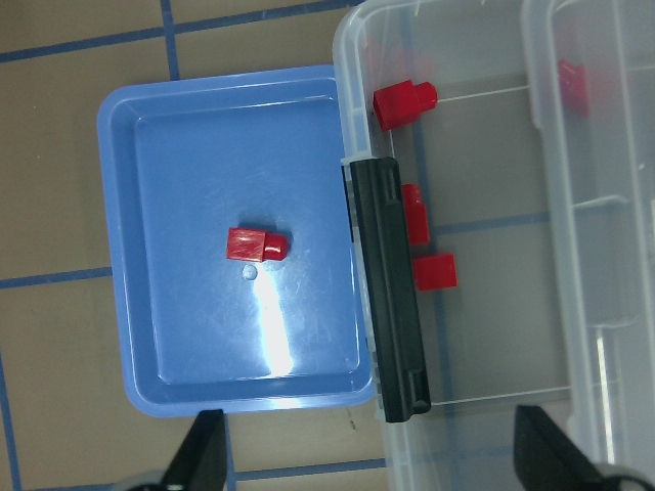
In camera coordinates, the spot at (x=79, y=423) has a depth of 51.4 cm.
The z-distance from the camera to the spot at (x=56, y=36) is 47.5 cm.
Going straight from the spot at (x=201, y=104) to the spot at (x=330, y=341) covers 26.7 cm.
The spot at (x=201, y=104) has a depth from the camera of 46.7 cm.
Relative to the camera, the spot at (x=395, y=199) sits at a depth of 29.9 cm.
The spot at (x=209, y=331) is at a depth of 49.5 cm.
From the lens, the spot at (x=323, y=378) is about 48.4 cm away.
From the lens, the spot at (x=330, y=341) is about 48.8 cm away.
